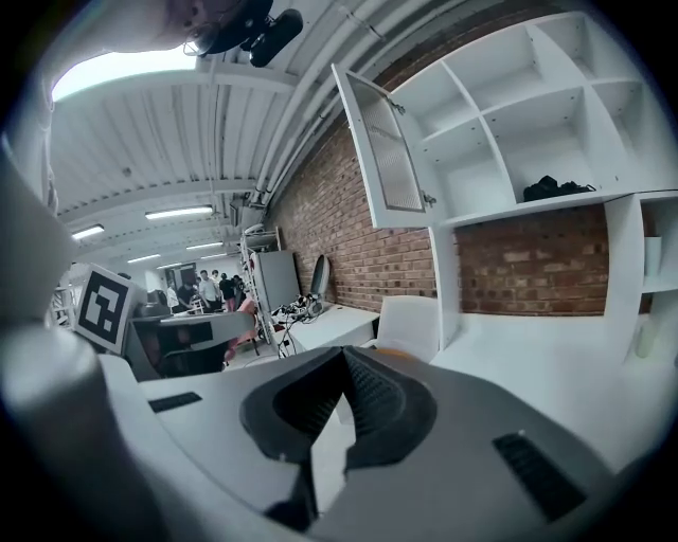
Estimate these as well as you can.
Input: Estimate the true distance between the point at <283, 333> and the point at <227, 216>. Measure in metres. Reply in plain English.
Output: 3.51 m or so.
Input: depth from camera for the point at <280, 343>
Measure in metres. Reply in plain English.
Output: 1.57 m.
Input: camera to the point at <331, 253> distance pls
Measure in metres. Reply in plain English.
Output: 1.63 m from the camera.
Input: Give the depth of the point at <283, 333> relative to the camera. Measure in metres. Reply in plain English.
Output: Roughly 1.55 m.
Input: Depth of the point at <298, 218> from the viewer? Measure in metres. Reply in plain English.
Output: It's roughly 2.11 m from the lens.
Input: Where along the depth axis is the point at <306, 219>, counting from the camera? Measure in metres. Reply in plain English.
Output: It's about 1.92 m away.
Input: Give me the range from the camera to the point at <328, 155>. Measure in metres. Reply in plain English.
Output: Maybe 1.37 m.
